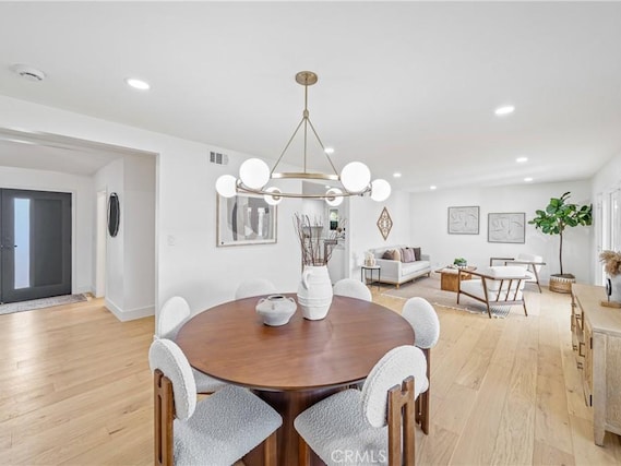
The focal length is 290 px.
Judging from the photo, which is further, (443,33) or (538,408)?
(538,408)

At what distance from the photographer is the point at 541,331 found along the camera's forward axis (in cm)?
357

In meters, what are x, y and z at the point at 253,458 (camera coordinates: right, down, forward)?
(-0.29, 1.17, 1.49)

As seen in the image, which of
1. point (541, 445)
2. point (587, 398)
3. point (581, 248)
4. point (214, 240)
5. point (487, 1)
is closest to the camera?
point (487, 1)

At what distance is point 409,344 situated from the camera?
59.1 inches

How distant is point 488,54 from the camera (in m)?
1.57

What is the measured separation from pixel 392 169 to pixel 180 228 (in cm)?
339

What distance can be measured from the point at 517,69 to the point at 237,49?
166 cm

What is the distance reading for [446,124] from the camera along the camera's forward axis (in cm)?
268

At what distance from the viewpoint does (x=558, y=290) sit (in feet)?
18.1

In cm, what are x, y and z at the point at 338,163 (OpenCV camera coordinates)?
(42, -104, 428)

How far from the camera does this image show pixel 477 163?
4.24m

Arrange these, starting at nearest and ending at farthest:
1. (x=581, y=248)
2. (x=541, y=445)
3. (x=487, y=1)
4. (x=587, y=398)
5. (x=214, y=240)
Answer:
(x=487, y=1) → (x=541, y=445) → (x=587, y=398) → (x=214, y=240) → (x=581, y=248)

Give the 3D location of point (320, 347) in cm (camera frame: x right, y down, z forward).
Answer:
(5, 57, 144)

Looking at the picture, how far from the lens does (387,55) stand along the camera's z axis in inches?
63.0

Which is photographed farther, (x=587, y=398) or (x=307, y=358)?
(x=587, y=398)

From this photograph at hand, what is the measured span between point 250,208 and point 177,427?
9.43ft

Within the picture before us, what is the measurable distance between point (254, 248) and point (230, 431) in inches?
112

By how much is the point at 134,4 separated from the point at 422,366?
6.45 feet

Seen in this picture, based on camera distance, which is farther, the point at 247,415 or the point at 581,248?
the point at 581,248

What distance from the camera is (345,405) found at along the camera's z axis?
4.41ft

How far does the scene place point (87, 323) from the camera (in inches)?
152

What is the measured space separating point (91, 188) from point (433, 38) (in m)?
6.32
